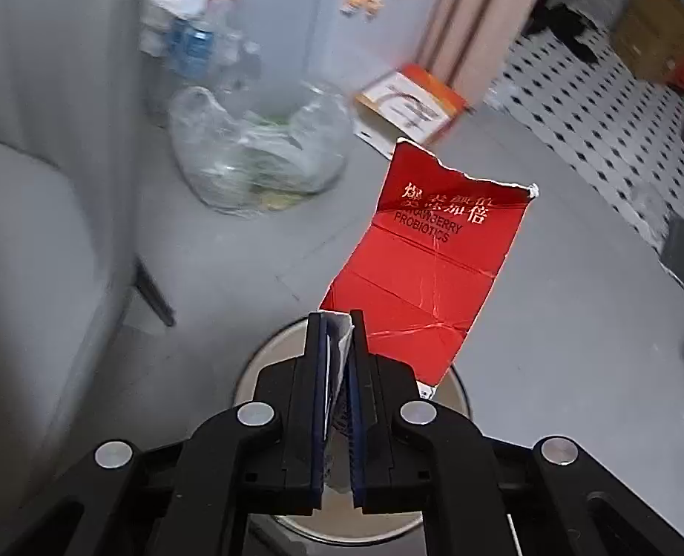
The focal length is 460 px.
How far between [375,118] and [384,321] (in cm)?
104.2

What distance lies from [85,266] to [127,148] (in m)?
0.157

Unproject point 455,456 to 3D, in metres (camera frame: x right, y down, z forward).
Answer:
(0.018, 0.029, 0.067)

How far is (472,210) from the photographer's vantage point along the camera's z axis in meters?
0.142

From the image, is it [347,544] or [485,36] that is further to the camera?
[485,36]

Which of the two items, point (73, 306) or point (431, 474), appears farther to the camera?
point (73, 306)

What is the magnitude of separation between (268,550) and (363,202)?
0.858 metres

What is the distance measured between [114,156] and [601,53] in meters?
2.326

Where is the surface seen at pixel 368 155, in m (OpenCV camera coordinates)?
(0.068, -0.311, 1.134)

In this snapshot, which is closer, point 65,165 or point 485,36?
point 65,165

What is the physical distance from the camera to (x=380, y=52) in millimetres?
1012

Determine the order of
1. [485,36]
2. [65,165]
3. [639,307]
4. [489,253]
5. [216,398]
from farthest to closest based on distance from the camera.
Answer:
[639,307] → [485,36] → [216,398] → [65,165] → [489,253]

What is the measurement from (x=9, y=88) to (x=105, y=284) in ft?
0.845

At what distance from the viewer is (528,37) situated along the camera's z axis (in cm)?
167.3

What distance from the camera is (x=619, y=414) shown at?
945 millimetres

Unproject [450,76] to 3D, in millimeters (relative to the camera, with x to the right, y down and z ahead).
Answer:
(315, -562, 1180)

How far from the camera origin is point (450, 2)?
1010 mm

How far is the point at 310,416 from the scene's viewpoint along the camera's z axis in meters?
0.083

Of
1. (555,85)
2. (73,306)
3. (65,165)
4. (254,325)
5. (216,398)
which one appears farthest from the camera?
(555,85)

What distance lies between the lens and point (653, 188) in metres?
1.379

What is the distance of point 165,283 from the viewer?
34.32 inches

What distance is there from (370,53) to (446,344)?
3.258 feet

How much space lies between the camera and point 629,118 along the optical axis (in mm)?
1569
